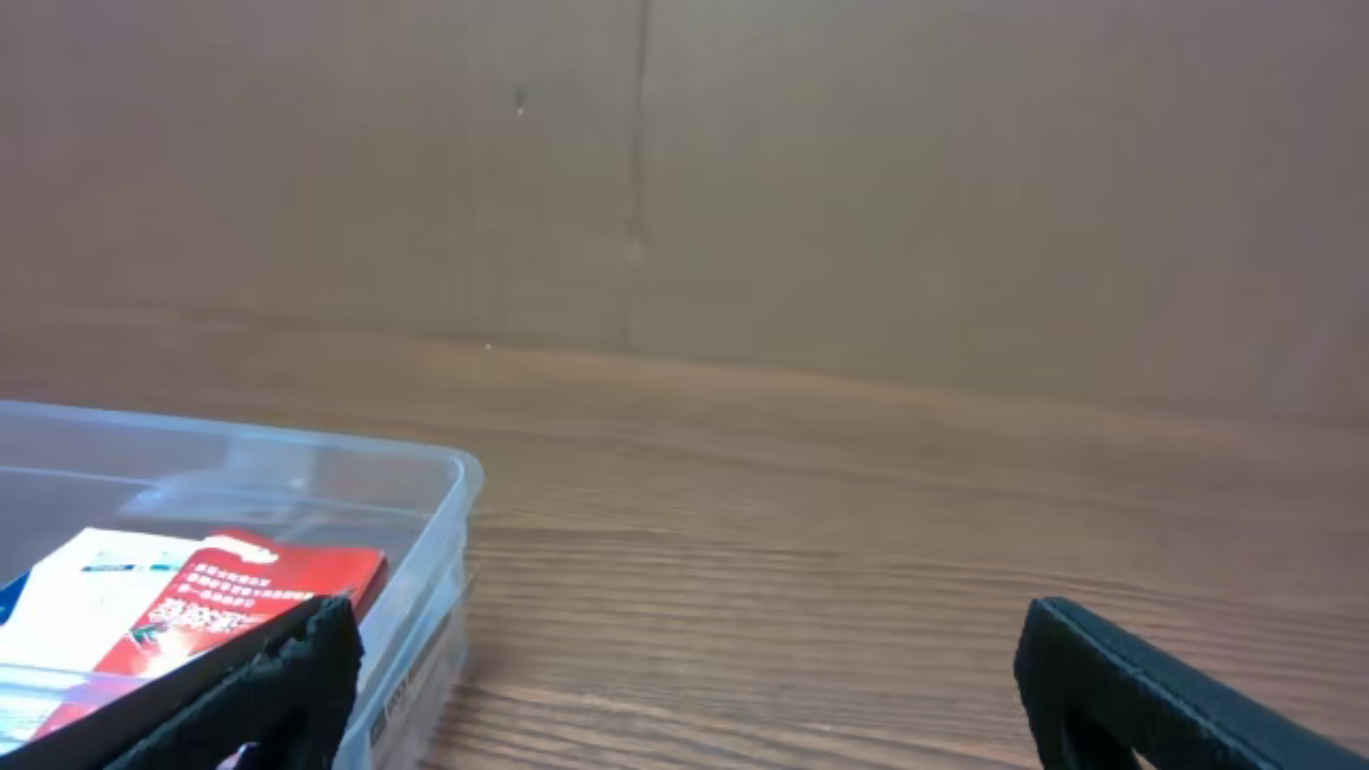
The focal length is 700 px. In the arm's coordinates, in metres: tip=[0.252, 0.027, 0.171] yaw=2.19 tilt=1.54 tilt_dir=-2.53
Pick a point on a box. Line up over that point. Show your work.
Box: at (178, 478)
Where the gripper would land: below the image
Error right in the image ~ -0.223 m
Error up in the image ~ 0.193 m
Image right, in the arm's axes = (cos(yaw), sin(yaw)) = (cos(2.19), sin(2.19)) = (-0.580, 0.814)
Image up, in the arm's axes = (-sin(yaw), cos(yaw)) = (-0.814, -0.580)
Move = error right * image right + error up * image up = -0.223 * (-0.580, 0.814) + 0.193 * (-0.814, -0.580) = (-0.028, -0.293) m
Goal = tip + move = (0.252, 0.027) + (-0.028, -0.293) = (0.224, -0.266) m
Distance to move = sqrt((-0.028)**2 + (-0.293)**2) = 0.294 m
Lined up already (within 0.02 m)? 0.294 >= 0.02, so no
